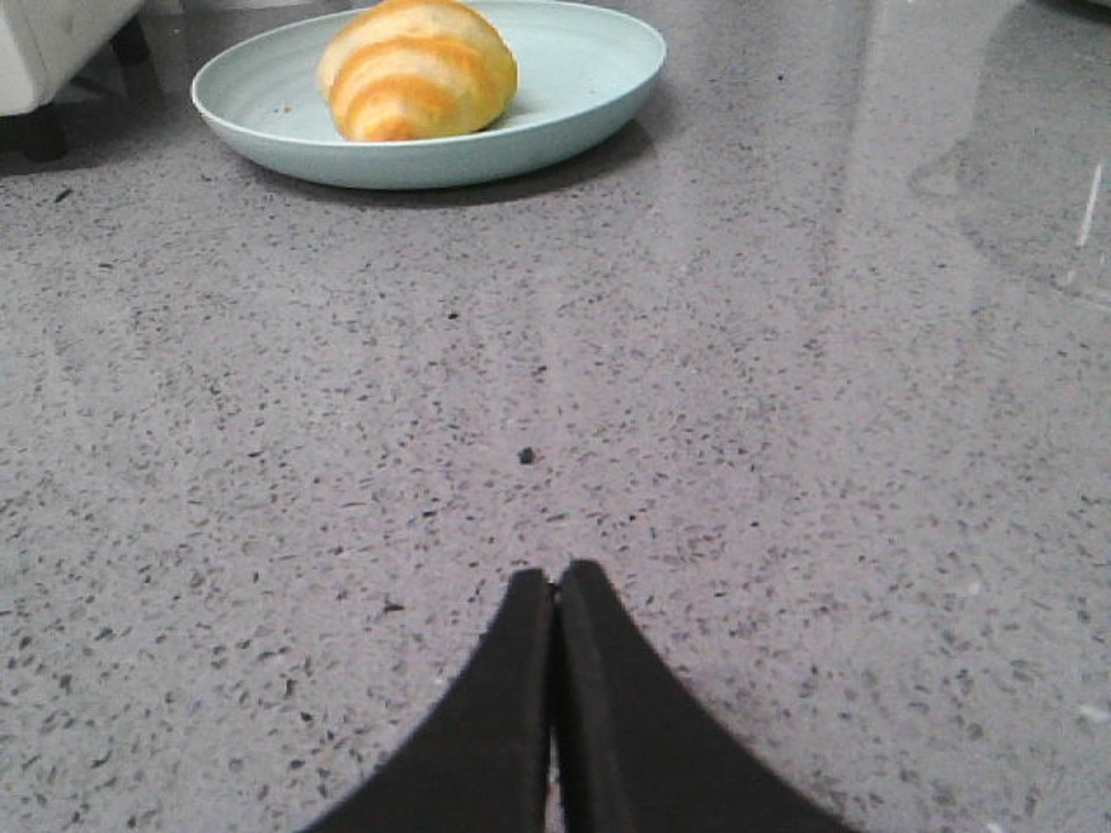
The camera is 5.3 in above the countertop.
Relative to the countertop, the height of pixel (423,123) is 0.8 in.
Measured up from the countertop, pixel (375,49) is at 1.6 in.
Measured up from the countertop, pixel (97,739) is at 0.0 in.
